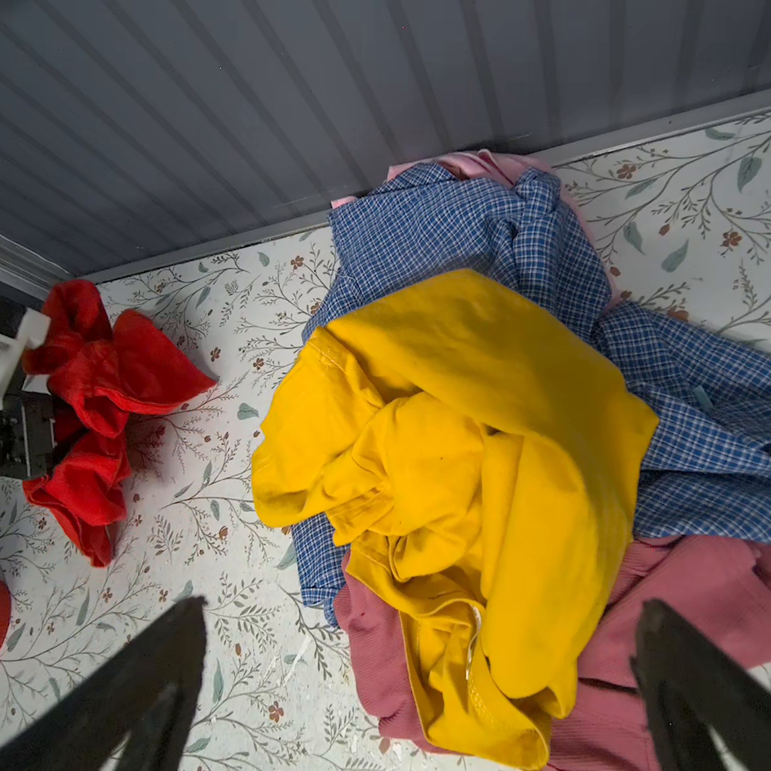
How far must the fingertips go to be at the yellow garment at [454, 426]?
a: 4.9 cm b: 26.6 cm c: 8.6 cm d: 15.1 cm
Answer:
d: 15.1 cm
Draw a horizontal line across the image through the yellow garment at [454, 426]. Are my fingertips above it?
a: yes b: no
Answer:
b: no
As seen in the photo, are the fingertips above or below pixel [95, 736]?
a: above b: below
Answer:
a: above
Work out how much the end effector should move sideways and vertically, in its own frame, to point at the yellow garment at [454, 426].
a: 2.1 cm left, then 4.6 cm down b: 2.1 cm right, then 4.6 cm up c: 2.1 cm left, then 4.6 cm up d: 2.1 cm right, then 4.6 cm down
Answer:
d: 2.1 cm right, then 4.6 cm down
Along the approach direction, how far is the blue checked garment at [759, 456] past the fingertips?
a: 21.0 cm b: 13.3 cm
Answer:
b: 13.3 cm
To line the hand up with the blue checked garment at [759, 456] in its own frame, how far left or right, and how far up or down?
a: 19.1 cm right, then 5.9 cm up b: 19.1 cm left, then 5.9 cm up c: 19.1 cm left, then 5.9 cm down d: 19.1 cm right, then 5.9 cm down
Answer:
d: 19.1 cm right, then 5.9 cm down
